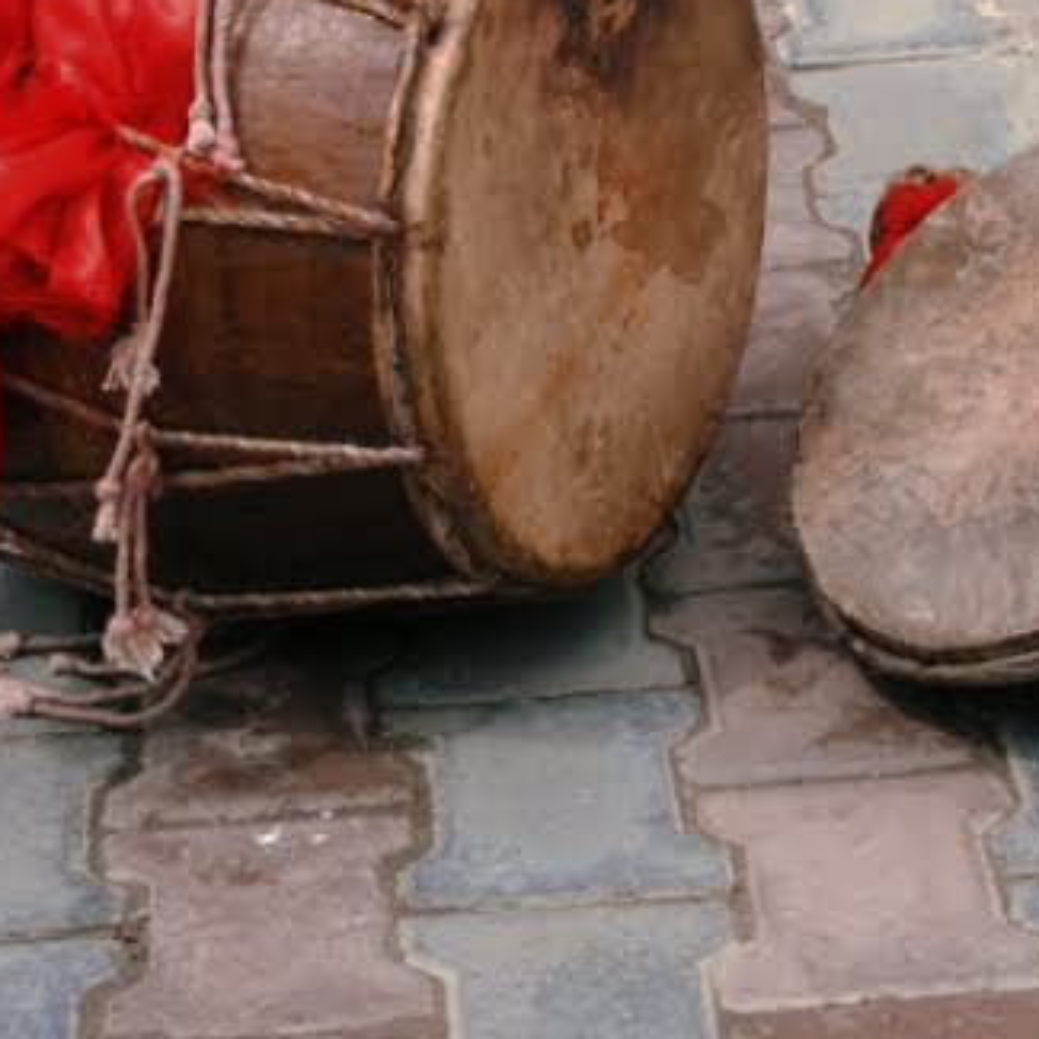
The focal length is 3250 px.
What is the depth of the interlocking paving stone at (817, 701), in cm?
335.9
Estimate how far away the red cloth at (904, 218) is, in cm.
375.8
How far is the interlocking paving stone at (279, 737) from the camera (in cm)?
333.2
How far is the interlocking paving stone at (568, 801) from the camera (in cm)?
323.2
